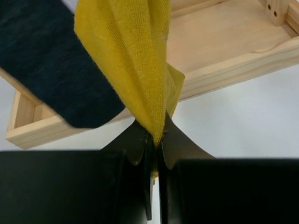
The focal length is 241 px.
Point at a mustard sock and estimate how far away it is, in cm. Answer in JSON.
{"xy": [132, 23], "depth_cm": 9.7}
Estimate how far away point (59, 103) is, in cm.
21.3
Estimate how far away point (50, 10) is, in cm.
18.1
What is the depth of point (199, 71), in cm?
39.1
